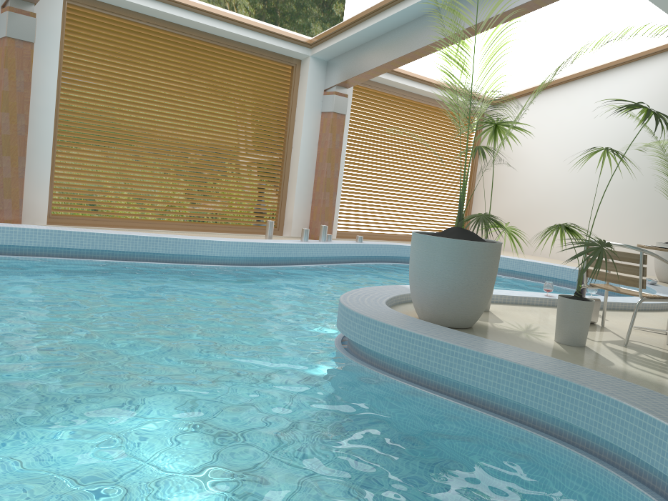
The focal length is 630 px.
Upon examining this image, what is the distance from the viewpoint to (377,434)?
120 inches

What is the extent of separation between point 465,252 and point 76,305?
10.1 feet

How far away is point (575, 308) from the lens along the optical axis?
14.2 ft

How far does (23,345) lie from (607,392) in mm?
3284

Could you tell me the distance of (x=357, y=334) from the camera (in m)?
4.29

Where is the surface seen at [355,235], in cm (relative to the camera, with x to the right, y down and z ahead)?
(41, -29, 1217)

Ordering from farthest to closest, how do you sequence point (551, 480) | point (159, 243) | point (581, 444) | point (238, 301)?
point (159, 243) > point (238, 301) > point (581, 444) > point (551, 480)

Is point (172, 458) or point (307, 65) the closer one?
point (172, 458)

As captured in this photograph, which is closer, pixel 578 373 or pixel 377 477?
pixel 377 477

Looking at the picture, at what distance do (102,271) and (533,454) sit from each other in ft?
16.9

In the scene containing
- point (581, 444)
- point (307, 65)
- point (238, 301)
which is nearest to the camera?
point (581, 444)

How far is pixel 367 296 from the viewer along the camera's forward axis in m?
5.03

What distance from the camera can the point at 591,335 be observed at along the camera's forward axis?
15.9 ft

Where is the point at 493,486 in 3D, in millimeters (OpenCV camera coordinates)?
(661, 976, 2611)

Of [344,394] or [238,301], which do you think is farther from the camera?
[238,301]

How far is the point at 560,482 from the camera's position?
272 cm

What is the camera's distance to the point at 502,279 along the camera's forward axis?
10.4 metres

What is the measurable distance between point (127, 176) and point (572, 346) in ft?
23.0

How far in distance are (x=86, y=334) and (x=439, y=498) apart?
2772 millimetres

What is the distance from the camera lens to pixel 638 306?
15.1 ft

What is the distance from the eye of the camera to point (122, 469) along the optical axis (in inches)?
95.3

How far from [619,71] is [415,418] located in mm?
10969

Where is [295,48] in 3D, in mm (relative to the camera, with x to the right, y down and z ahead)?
(-623, -3302, 10351)
